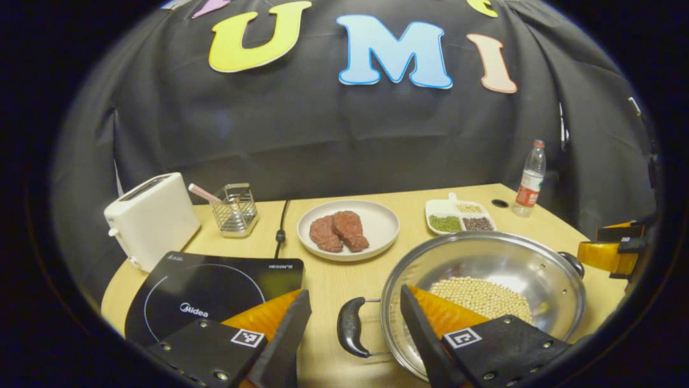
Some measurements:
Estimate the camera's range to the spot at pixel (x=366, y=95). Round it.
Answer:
Around 53 cm.
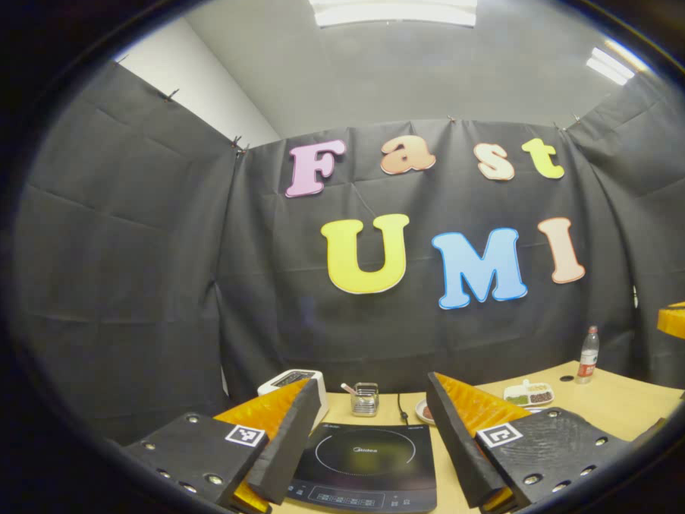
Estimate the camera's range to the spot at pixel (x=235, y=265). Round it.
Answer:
Around 103 cm.
